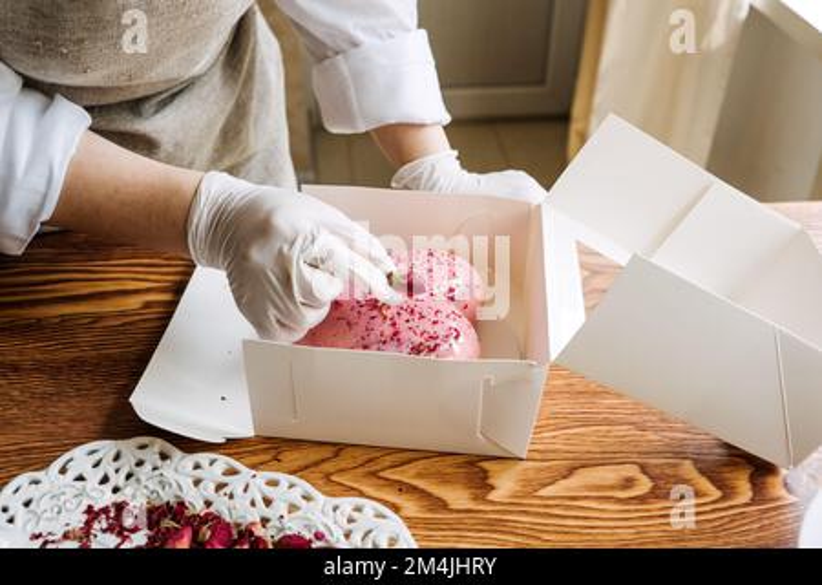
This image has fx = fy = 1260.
Input: Give the depth of the white latex glove @ [282, 253] relative to the camera. I need it in m.
Output: About 0.97 metres
Input: Say which is more distant from the camera: the white cardboard box @ [362, 384] or the white sleeve cuff @ [380, 86].
Output: The white sleeve cuff
Input: Please tell me the depth of the spot at [547, 258] as seen from the camera. I need it in m.
Output: About 0.99 metres
